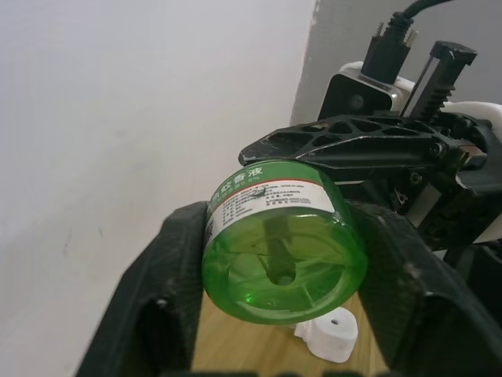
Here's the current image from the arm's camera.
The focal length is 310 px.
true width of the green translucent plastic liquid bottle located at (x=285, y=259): 1.5 inches
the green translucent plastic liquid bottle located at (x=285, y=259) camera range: 3.0 inches
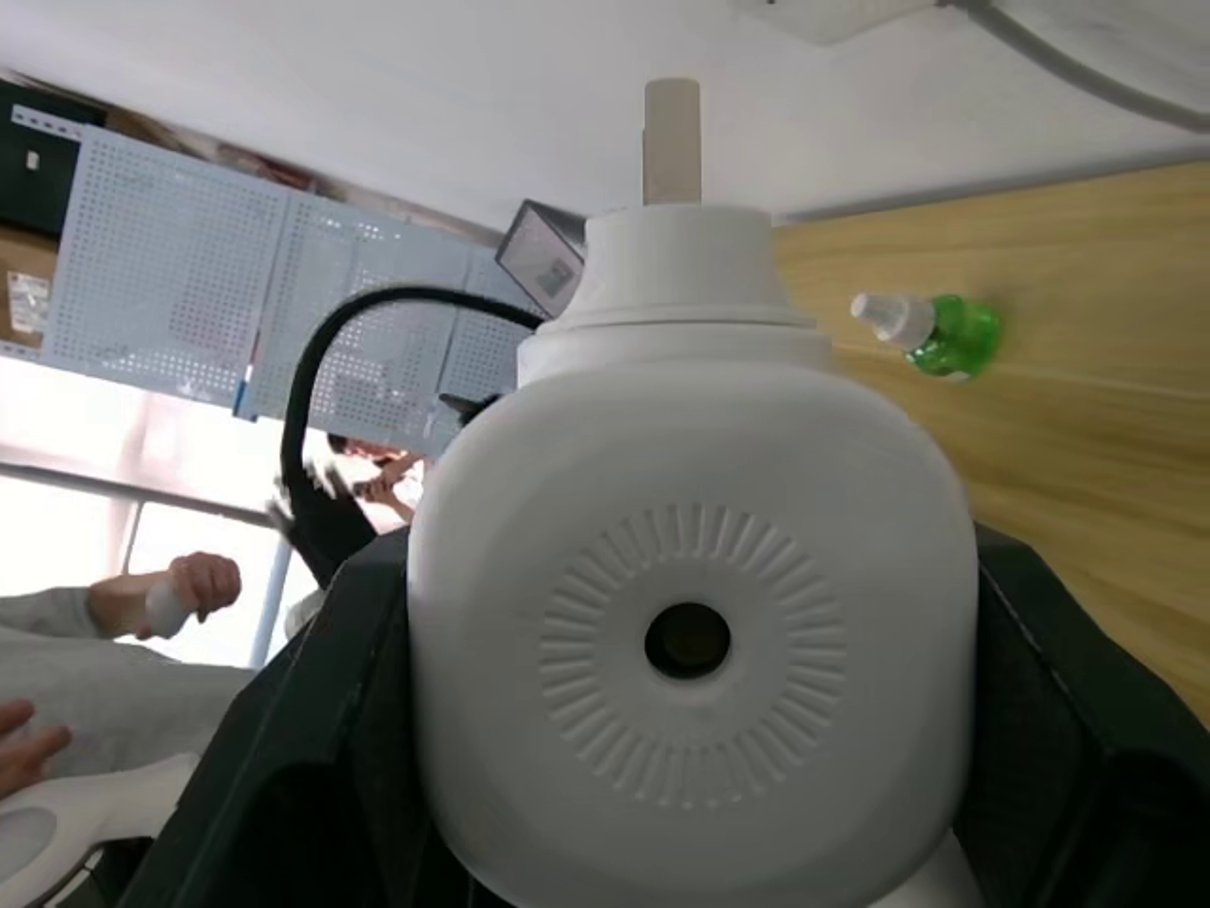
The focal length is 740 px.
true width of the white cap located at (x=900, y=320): 1.0 inches
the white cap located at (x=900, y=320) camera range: 15.4 inches
